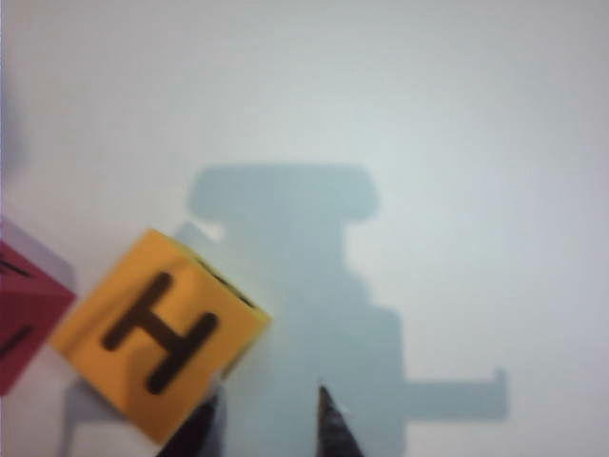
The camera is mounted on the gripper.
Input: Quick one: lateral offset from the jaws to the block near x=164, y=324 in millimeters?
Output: 40 mm to the left
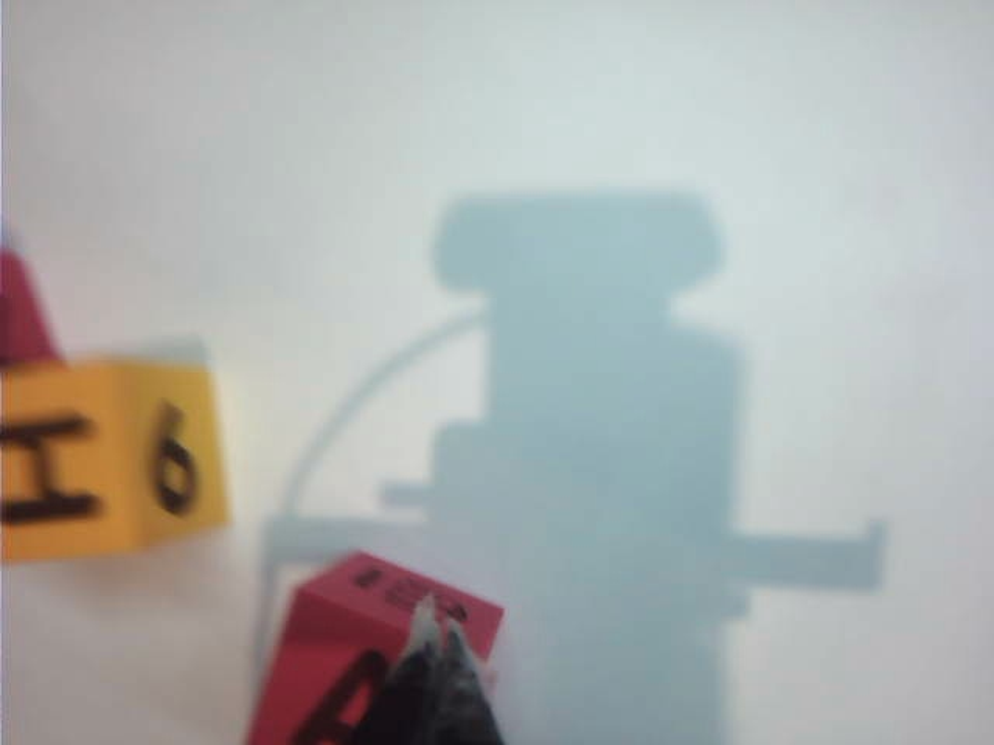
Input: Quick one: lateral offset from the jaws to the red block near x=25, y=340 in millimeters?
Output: 149 mm to the left
